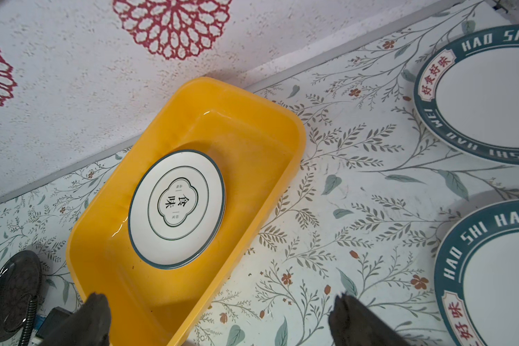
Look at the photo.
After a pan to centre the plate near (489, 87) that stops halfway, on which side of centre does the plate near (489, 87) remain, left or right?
right

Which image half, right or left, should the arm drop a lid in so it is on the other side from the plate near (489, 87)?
left

